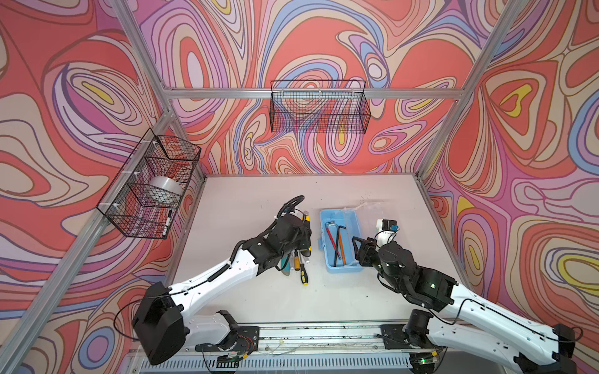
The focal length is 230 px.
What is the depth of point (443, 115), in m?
1.023
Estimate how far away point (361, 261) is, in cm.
64.0
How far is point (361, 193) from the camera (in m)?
1.156
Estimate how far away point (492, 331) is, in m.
0.461
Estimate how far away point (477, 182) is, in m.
0.877
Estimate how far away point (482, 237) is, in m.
0.840
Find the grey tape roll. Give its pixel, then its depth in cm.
(165, 191), 70.9 cm
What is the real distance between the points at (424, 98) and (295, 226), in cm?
82.4
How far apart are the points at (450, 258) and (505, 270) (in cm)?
19.8
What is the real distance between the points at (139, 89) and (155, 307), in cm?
74.4
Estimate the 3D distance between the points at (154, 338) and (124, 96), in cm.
73.4
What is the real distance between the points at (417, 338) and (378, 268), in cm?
24.7
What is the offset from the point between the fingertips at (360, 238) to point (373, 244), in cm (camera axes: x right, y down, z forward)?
1.3, 0.0, -9.1
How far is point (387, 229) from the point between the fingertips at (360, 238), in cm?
13.3
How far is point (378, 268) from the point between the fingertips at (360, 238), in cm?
14.1
